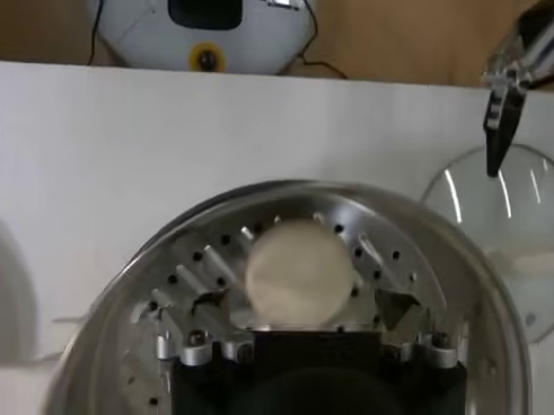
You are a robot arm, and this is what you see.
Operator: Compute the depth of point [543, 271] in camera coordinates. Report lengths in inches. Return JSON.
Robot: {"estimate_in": 20.2}
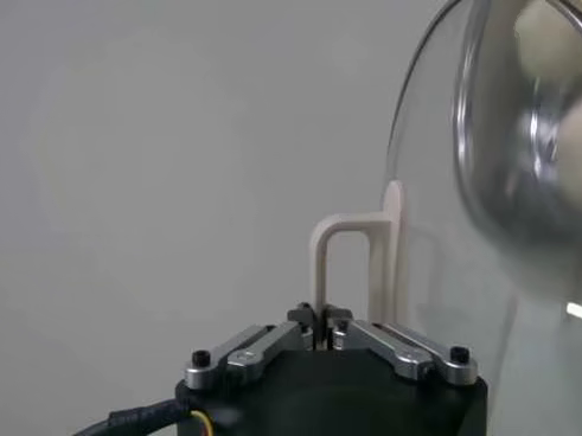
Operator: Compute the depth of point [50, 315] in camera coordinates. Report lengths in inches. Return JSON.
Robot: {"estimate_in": 24.6}
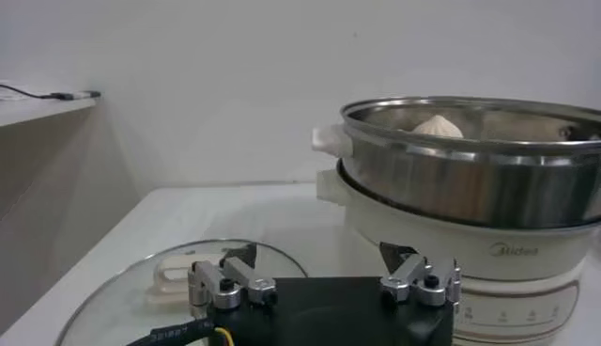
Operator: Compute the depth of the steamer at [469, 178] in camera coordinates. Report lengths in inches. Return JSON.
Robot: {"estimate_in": 9.8}
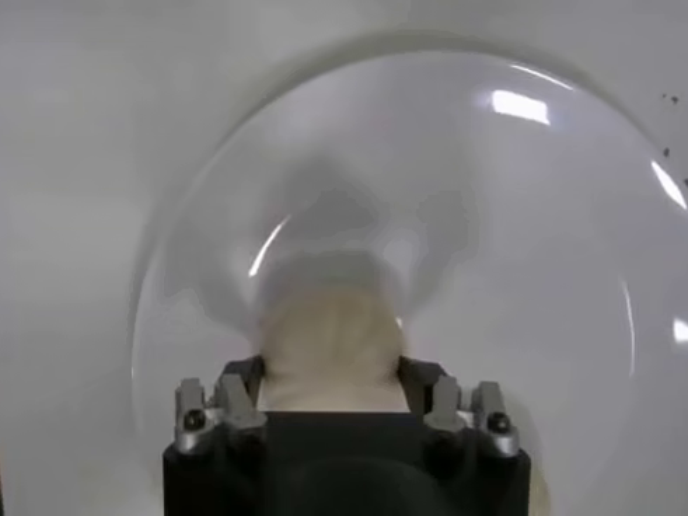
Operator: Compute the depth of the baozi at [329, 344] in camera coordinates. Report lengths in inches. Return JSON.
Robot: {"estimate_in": 8.9}
